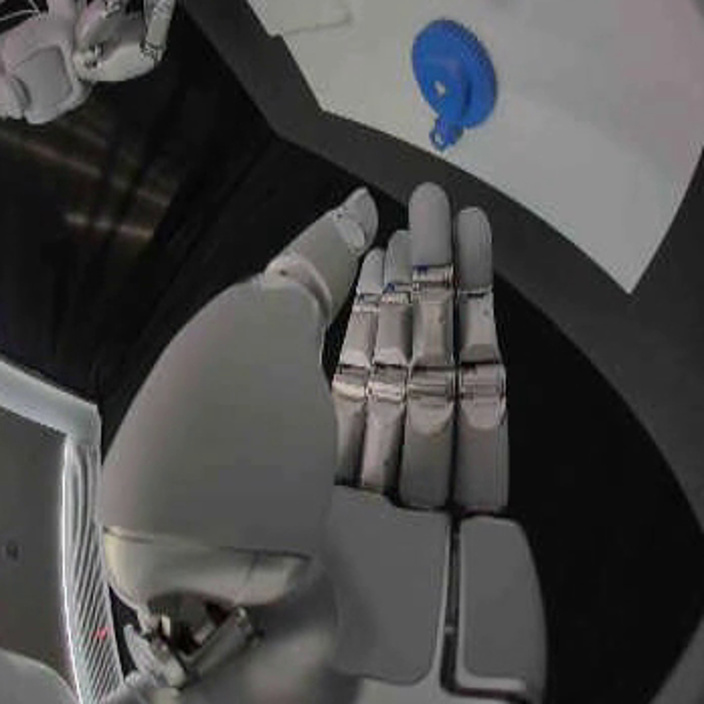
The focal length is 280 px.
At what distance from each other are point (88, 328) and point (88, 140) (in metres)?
0.76

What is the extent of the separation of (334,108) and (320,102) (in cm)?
3.1

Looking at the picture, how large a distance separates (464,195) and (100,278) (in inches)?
51.51

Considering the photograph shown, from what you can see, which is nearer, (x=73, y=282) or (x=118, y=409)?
(x=73, y=282)

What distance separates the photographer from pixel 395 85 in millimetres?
189

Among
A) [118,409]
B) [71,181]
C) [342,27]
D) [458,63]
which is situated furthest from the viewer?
[118,409]

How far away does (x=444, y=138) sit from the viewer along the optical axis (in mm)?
168

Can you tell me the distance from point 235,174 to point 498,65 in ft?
3.55

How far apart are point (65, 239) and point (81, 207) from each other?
0.469 ft

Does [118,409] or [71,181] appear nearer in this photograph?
[71,181]

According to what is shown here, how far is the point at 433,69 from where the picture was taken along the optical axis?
0.416ft

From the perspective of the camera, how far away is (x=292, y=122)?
447 mm

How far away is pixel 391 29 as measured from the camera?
0.461ft

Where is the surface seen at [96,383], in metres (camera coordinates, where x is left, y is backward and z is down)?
(1.430, -1.129, 0.177)

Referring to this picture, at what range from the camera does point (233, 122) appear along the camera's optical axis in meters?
0.80

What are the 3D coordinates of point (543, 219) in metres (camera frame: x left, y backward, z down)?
(-0.144, -0.171, -0.073)

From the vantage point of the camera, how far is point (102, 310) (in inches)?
36.22

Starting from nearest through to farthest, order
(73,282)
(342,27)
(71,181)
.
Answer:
1. (342,27)
2. (71,181)
3. (73,282)

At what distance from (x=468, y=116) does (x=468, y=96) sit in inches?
0.57

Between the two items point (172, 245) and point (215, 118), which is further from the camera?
point (172, 245)

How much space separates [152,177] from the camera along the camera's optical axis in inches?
29.05

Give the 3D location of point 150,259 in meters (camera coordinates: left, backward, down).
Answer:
(0.846, -0.940, -0.307)

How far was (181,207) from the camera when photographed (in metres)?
0.89
